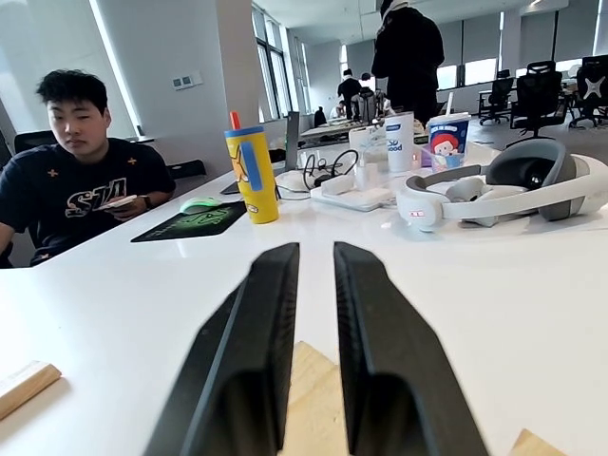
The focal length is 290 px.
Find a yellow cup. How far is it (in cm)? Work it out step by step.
Position in the image: (248, 147)
Edges: (243, 129), (264, 222)
Apparent size = sqrt((264 - 243)^2 + (222 - 129)^2) = 95 px
Physical size: about 20.1 cm
Depth = focal length * physical size / apparent size = 290 * 20.1 / 95 = 61.4 cm
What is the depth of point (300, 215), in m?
0.683
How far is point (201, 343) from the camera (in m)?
0.063
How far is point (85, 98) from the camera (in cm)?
95.1
